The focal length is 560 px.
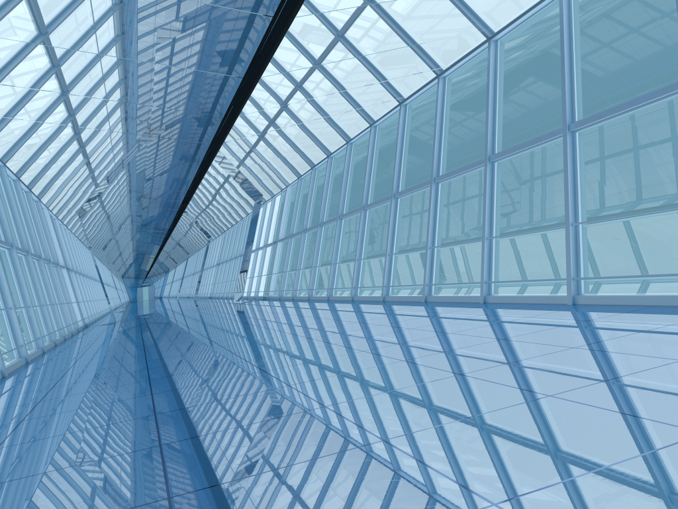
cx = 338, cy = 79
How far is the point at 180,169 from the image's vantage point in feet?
45.8

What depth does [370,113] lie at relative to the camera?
13983mm

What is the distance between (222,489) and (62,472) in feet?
3.91

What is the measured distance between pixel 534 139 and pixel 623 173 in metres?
45.8

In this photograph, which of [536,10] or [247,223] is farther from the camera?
[247,223]

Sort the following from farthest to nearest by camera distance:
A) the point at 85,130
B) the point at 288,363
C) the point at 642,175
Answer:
1. the point at 642,175
2. the point at 85,130
3. the point at 288,363

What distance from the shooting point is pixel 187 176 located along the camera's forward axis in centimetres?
1467

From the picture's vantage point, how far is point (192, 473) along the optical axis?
2.67 m

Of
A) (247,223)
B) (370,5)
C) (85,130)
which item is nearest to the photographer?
(370,5)

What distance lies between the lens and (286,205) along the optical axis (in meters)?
24.4

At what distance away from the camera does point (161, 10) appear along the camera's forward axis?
20.5 feet

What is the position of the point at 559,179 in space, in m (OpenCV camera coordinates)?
(17.96, 8.09, 45.58)

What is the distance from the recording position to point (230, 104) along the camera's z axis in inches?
377

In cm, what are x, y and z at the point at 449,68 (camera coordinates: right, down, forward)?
(234, -23, 1191)

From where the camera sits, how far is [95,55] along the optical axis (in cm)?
751

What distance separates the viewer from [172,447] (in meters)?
3.16

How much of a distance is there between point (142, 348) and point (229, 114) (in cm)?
415

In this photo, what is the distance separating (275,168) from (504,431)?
15439mm

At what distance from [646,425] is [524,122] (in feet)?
152

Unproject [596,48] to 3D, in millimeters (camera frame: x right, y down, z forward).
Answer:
(24171, -2896, 52540)

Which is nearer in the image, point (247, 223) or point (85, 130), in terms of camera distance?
point (85, 130)

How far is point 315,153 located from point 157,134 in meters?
7.22

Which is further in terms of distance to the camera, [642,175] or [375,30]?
[642,175]
